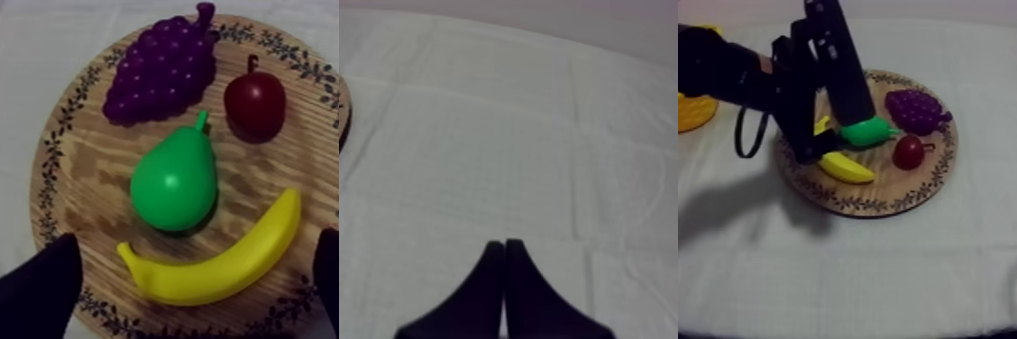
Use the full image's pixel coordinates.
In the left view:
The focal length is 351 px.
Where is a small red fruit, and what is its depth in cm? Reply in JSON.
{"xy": [254, 101], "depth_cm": 25.9}
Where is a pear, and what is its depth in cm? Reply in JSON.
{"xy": [174, 180], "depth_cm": 24.8}
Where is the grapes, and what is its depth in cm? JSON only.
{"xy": [162, 68], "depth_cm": 28.3}
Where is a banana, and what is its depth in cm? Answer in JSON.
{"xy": [222, 261], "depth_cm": 24.9}
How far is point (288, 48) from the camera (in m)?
0.298
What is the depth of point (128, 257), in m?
0.288
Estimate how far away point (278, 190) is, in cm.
28.3
